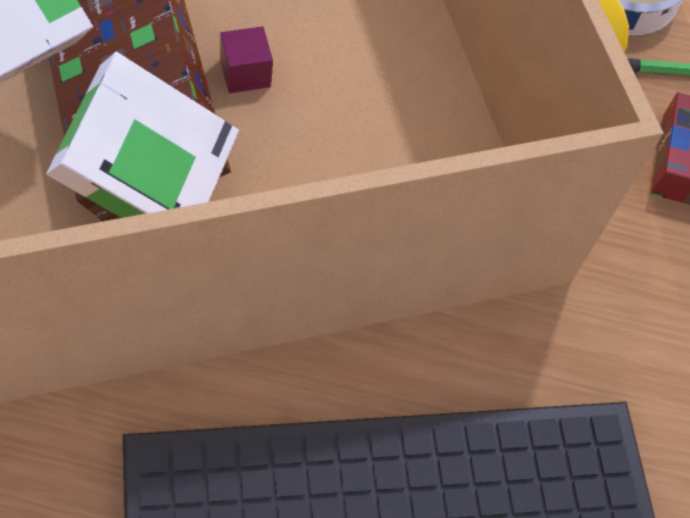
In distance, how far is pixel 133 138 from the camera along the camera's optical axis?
24.45 inches

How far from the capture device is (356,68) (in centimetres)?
80.4

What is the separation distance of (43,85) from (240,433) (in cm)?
28.7

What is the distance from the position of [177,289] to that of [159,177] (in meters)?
0.069

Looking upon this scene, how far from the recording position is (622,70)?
612mm

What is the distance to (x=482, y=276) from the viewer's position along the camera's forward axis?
694mm

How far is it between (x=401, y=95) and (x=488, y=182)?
8.81 inches

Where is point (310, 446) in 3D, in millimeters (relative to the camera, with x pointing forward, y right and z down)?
(654, -20, 108)

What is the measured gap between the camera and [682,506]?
0.679 metres

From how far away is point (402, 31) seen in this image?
0.824 meters

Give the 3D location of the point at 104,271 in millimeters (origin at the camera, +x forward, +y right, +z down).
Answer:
(559, -119, 6)

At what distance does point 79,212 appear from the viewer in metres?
0.726

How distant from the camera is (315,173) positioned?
759 mm

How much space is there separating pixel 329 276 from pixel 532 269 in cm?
14.3

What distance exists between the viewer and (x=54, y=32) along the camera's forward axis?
2.163ft

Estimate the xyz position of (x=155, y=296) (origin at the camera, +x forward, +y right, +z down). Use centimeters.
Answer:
(59.8, -10.0, 2.0)
